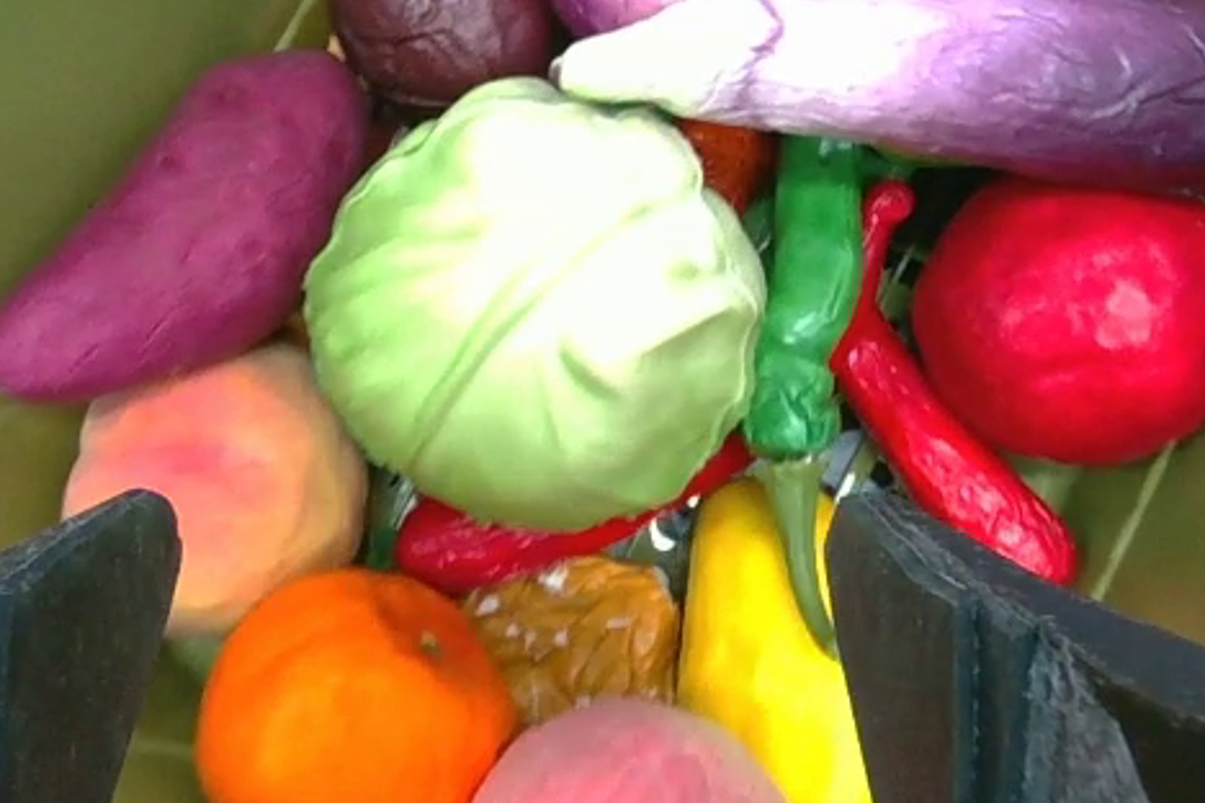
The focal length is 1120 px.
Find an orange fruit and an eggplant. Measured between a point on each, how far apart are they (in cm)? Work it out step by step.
Orange fruit: pixel (356, 719), depth ≈ 23.1 cm
Eggplant: pixel (1069, 78), depth ≈ 21.7 cm
Offset across the image ≈ 19.2 cm
Depth offset = 23.1 - 21.7 = 1.4 cm
Distance = √(offset across the image² + depth offset²) = √(19.2² + 1.4²) = 19.3 cm
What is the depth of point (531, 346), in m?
0.213
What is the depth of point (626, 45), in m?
0.215
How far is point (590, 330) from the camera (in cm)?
21.1
